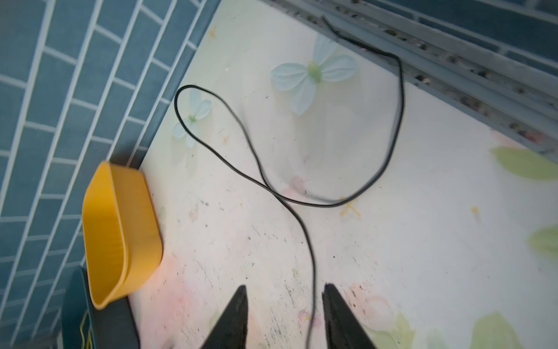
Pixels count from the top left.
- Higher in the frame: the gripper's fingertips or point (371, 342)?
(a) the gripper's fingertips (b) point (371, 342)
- a
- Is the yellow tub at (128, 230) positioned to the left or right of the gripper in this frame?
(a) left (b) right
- a
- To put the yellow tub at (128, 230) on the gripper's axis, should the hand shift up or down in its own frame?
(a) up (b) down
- b
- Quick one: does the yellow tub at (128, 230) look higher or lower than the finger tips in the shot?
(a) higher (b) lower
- a
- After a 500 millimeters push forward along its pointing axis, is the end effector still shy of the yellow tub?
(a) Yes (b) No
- b
